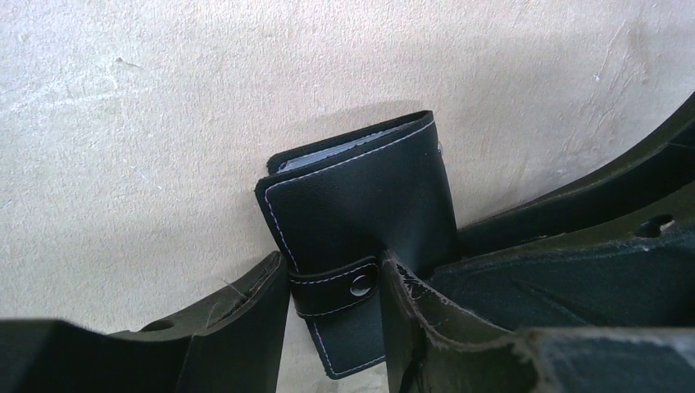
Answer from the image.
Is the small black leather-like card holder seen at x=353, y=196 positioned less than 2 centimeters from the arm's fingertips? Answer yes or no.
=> No
